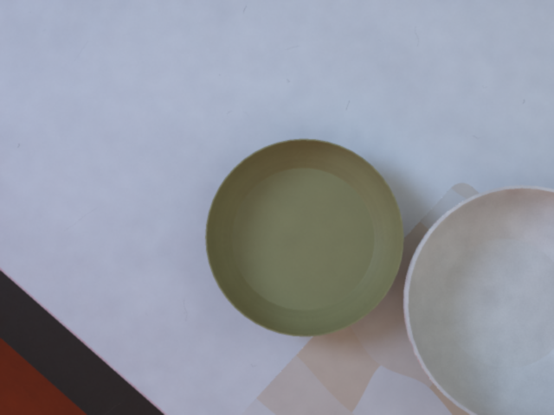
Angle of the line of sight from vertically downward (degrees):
6
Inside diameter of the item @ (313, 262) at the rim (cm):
14
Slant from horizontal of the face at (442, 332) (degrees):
27
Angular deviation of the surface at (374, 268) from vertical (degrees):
46
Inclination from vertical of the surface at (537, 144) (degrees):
90
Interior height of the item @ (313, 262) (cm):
3
